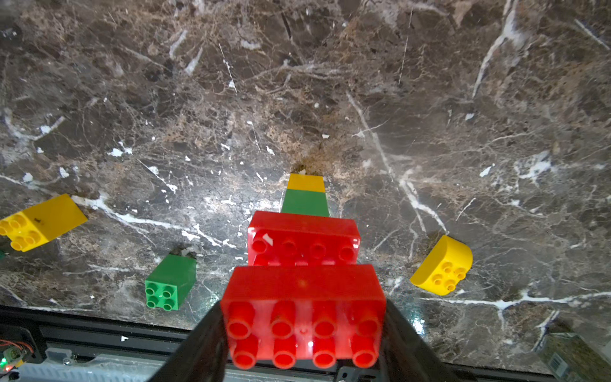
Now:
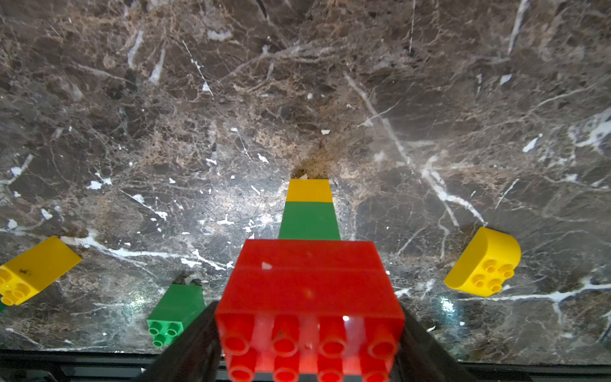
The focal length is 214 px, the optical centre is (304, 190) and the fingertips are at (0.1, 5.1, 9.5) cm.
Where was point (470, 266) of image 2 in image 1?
[431, 266]
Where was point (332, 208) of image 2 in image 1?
[325, 200]
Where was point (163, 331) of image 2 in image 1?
[158, 292]
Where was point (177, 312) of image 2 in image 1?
[170, 281]
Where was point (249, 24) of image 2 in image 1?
[275, 41]
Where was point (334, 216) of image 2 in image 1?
[327, 207]
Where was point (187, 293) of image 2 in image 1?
[181, 264]
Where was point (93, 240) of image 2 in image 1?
[102, 203]
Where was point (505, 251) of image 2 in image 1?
[460, 256]
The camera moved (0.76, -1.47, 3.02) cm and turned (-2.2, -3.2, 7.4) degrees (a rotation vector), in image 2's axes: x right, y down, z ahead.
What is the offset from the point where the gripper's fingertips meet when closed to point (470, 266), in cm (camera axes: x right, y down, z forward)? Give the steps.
Match in image 1: (431, 266)
Lens distortion: small
Without the rotation = (431, 266) rotated by (2.2, 3.2, -7.4) degrees = (455, 241)
Shift in y = 241 - 266 = -25 px
Pixels from centre = 241 - 190 = 51 px
Depth = (focal length * move down - pixels from centre * move ahead) / shift = (214 * (-1.47) - 51 * 3.02) / (-25) = (-314.58 - 154.02) / (-25) = -468.6 / (-25) = 18.7 cm
Right of the camera: about 14.5 cm
Down from the camera: about 6.2 cm
Offset = (right, down, depth) - fingertips = (14.5, 6.2, 18.7) - (0.1, 5.1, 9.5) = (14.4, 1.1, 9.2) cm
If I closed now, would that point be between the fingertips? no
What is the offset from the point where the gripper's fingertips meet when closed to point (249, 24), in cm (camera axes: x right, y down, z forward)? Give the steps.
Match in image 1: (275, 41)
Lens distortion: small, but non-square pixels can throw off triangulation
Depth by eye: about 13.7 cm
Right of the camera: about -3.6 cm
Down from the camera: about -9.9 cm
Offset = (right, down, depth) - fingertips = (-3.6, -9.9, 13.7) - (0.1, 5.1, 9.5) = (-3.7, -15.0, 4.2) cm
If I closed now, would that point be between the fingertips? no
